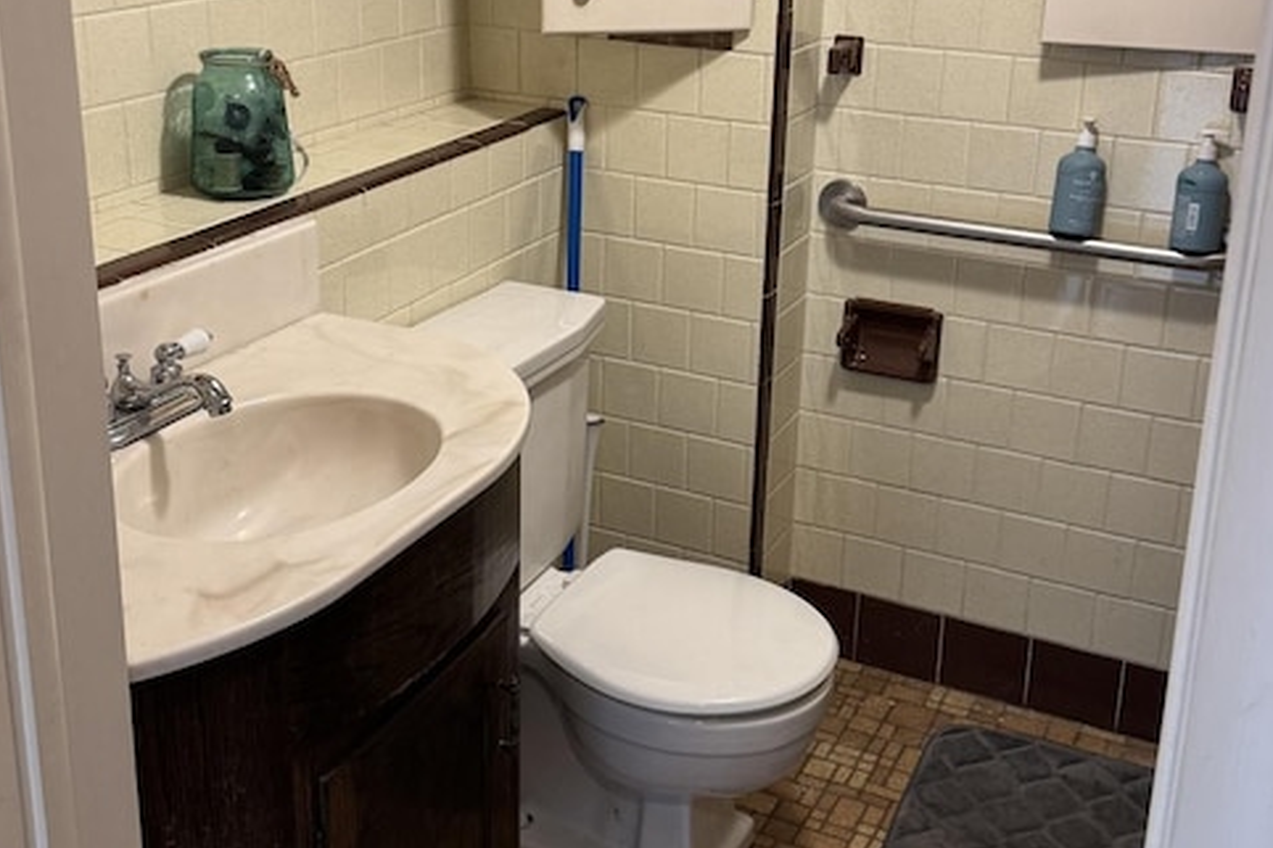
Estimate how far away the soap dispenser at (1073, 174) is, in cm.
266.8
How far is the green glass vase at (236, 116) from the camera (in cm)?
215.6
